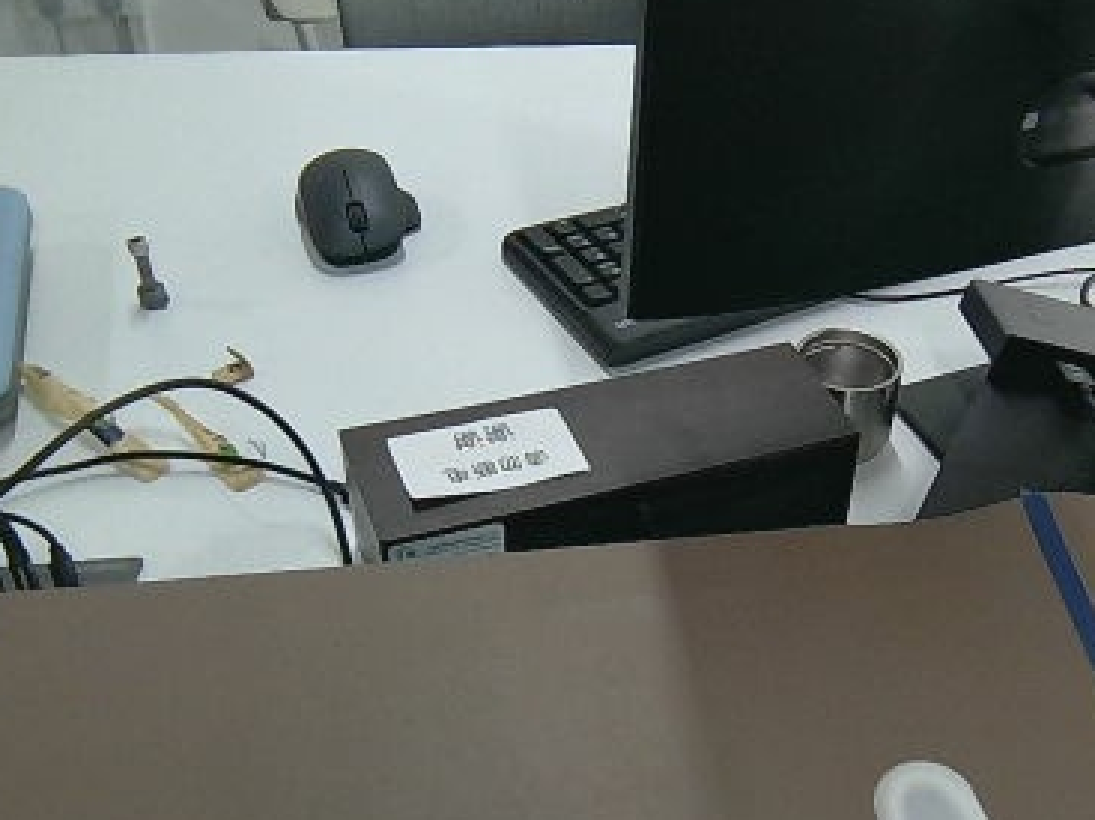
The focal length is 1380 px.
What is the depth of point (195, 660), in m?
0.473
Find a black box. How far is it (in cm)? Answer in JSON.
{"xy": [726, 442], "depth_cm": 63.6}
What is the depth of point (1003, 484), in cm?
67.1
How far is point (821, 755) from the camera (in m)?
0.461
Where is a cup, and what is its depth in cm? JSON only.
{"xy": [860, 368], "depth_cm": 72.5}
